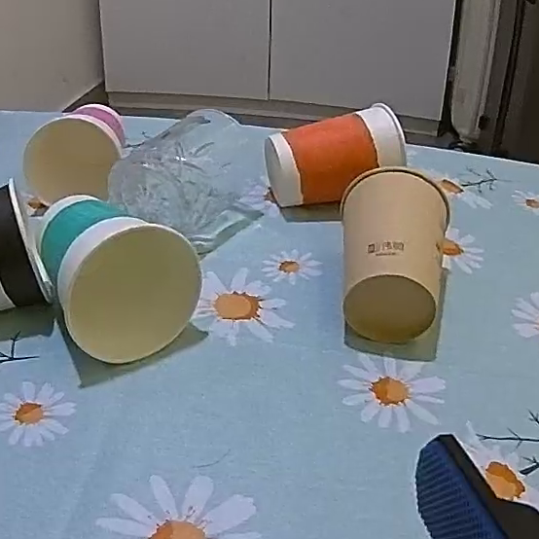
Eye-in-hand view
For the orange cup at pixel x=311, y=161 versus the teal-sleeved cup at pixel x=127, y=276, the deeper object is the orange cup.
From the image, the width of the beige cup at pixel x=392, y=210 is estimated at 5.3 centimeters.
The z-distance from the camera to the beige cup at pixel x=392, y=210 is 32.0 centimeters.
